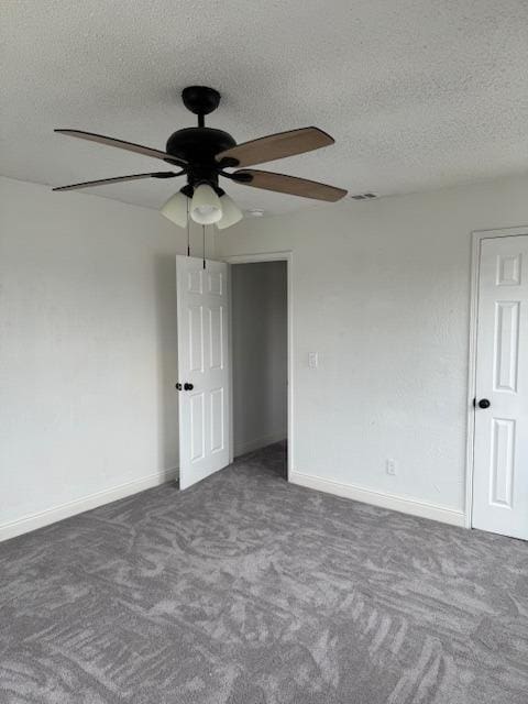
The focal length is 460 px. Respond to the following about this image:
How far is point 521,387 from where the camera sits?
10.1 feet

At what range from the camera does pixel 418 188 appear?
3.29 metres

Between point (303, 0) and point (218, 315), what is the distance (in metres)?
3.14

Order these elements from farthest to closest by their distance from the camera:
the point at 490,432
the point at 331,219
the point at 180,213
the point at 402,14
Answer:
the point at 331,219, the point at 490,432, the point at 180,213, the point at 402,14

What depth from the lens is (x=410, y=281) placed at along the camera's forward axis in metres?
3.45

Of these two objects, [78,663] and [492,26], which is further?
[78,663]

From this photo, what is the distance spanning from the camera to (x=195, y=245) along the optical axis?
4.45 metres

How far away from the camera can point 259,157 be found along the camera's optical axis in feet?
5.39

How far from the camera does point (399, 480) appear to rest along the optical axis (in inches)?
142

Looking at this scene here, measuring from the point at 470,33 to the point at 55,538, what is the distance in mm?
3508

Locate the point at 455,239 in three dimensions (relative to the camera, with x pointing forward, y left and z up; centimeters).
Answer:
(325, -134, 79)

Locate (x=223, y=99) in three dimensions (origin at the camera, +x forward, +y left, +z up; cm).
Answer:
(194, 17, 106)

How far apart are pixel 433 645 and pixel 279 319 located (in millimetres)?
3811

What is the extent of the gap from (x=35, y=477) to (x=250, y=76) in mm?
2930

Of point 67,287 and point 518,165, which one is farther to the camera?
point 67,287

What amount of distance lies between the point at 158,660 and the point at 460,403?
2455mm

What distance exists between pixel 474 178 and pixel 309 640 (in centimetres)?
290

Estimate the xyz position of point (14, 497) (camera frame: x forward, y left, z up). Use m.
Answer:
(3.18, 1.71, -1.00)

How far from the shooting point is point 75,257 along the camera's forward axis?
3.46 meters

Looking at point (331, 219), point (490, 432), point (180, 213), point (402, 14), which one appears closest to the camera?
point (402, 14)

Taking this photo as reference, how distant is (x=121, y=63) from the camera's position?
1.67 meters

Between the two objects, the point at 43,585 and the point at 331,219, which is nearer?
the point at 43,585

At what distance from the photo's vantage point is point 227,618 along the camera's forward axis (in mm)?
2312
